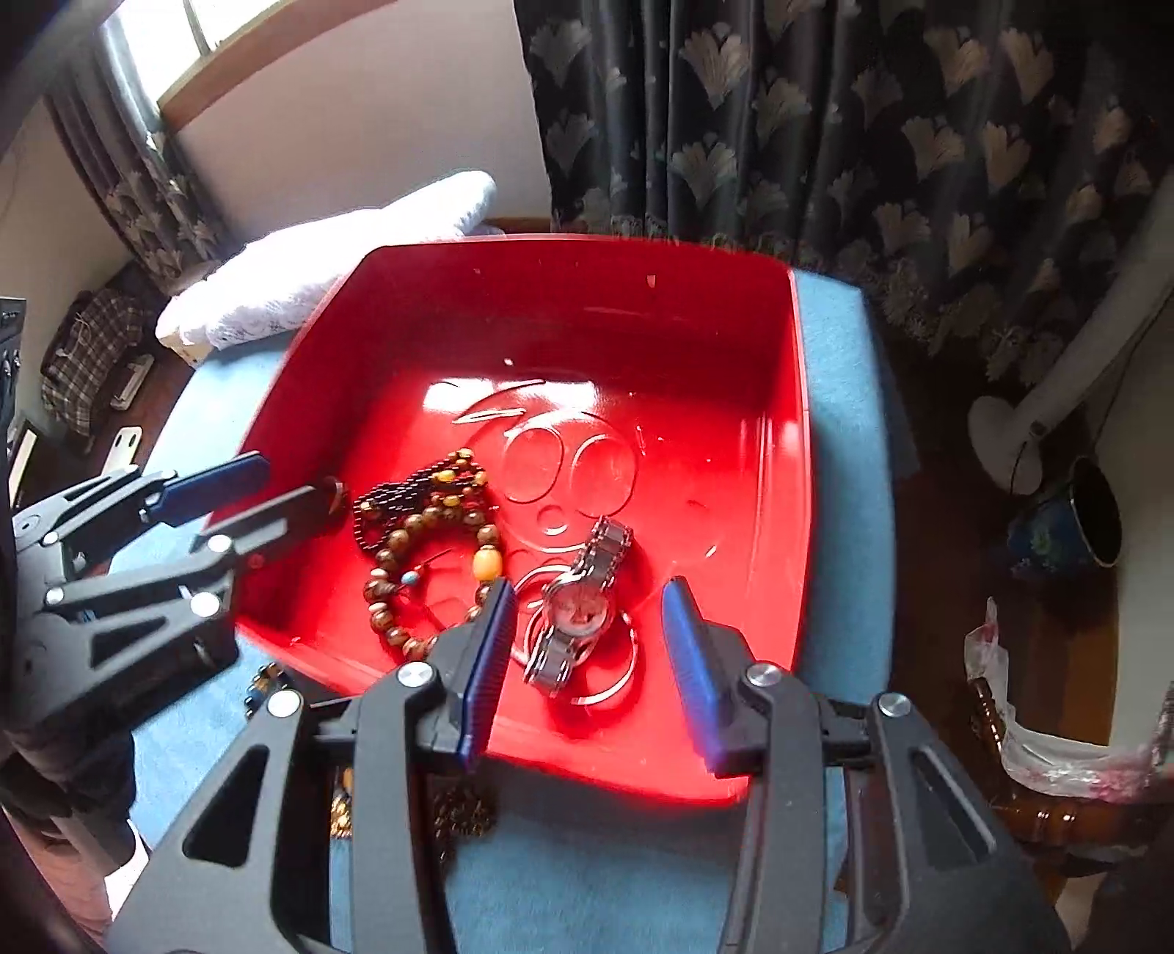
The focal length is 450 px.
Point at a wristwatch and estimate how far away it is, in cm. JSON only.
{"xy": [577, 610], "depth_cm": 18.4}
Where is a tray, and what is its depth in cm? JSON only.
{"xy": [629, 379], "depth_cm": 24.8}
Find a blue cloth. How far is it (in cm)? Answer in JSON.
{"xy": [577, 869], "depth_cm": 14.4}
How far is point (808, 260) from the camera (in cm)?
71.5
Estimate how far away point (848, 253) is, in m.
0.710
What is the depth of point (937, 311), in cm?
64.4
